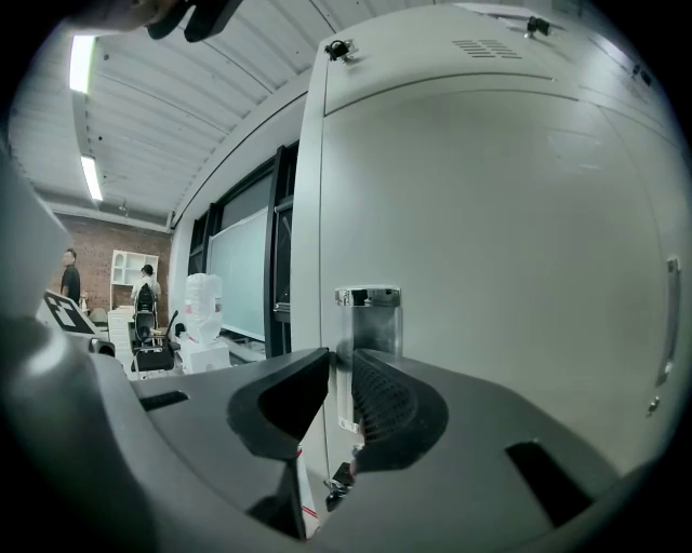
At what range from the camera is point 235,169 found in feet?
5.128

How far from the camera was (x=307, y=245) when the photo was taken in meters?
0.127

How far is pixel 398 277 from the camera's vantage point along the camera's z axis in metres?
0.093

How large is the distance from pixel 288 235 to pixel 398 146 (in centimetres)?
129.2

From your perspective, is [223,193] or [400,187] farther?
[223,193]

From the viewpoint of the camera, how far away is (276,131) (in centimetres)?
117.5

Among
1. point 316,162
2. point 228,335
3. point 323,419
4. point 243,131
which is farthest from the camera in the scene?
point 228,335

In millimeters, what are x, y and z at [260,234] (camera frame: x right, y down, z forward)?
(-806, -341, 1466)

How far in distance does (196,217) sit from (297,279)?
3889mm

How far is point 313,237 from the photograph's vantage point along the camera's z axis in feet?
0.412

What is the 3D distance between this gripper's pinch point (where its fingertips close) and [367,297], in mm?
41

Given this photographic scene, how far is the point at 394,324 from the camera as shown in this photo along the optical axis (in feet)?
0.304

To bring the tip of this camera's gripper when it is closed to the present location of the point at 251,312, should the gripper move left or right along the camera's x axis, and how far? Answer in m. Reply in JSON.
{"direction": "left", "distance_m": 0.873}

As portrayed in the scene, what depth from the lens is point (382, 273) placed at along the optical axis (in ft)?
0.319

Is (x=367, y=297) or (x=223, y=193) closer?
(x=367, y=297)

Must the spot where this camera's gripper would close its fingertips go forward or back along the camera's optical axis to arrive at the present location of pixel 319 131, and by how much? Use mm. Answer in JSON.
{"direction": "forward", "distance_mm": 33}

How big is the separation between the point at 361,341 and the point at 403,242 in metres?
0.070

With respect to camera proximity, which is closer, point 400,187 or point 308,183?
point 400,187

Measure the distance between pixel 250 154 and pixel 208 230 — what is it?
1447 mm

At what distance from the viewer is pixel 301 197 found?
5.42 inches

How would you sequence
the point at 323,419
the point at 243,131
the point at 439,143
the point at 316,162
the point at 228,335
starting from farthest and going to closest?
the point at 228,335 → the point at 243,131 → the point at 316,162 → the point at 323,419 → the point at 439,143

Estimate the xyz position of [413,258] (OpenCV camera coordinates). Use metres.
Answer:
(0.041, -0.007, 0.089)

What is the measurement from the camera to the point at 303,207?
13.5 cm

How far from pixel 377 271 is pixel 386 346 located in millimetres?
51

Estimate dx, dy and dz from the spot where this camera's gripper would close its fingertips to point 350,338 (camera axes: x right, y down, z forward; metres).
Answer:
(0.012, -0.005, 0.001)

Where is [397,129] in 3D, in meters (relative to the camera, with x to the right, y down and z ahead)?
(0.042, -0.109, 0.099)

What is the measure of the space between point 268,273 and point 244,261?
0.637m
